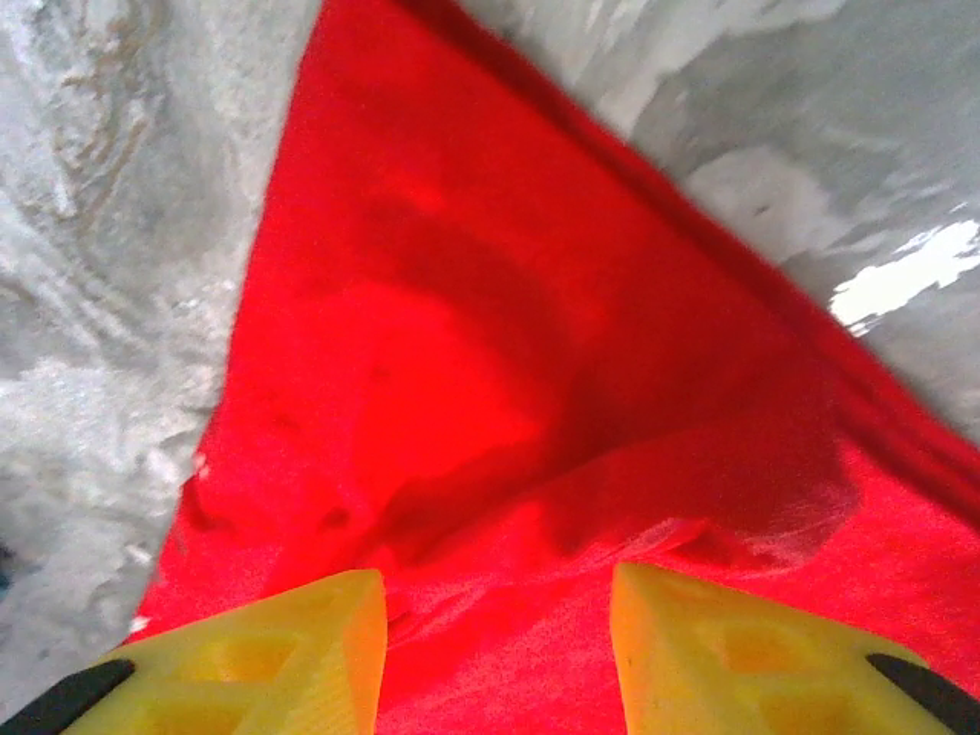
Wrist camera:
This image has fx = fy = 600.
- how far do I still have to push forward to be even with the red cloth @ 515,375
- Something like 5.0 centimetres.
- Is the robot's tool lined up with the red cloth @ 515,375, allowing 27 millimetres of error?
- yes
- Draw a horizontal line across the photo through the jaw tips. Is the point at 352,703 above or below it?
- In the photo, the point at 352,703 is below the jaw tips.
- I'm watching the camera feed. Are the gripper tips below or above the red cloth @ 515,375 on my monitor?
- The gripper tips appear below the red cloth @ 515,375 in the image.
